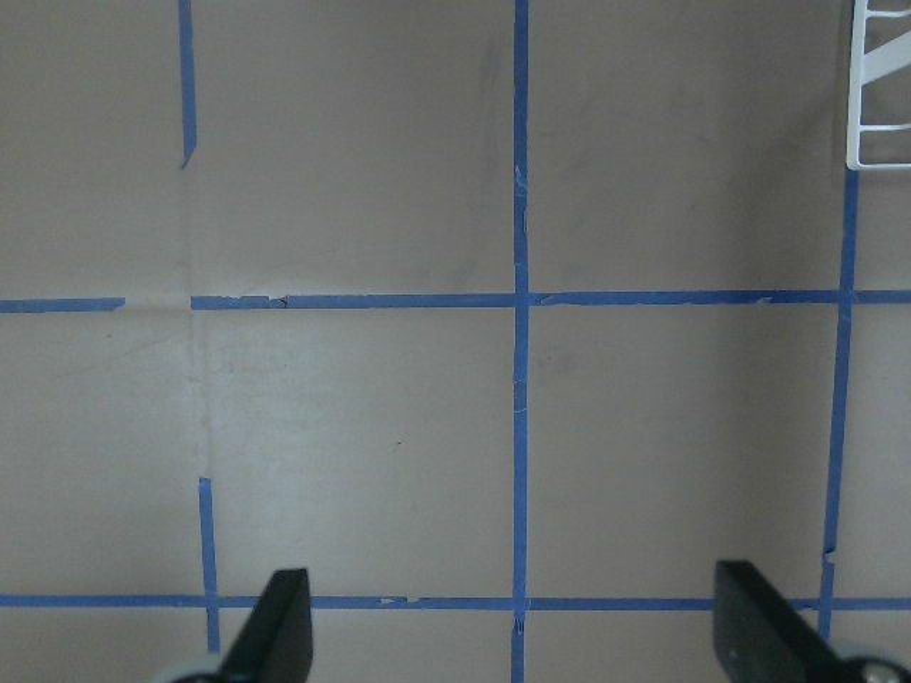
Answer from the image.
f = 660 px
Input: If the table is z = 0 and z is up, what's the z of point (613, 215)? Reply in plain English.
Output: Point (613, 215) is 0.0 centimeters above the table.
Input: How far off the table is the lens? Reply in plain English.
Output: The camera is 49.6 centimeters above the table.
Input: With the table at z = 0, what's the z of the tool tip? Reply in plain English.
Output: The fingertips are 34.3 centimeters off the table.
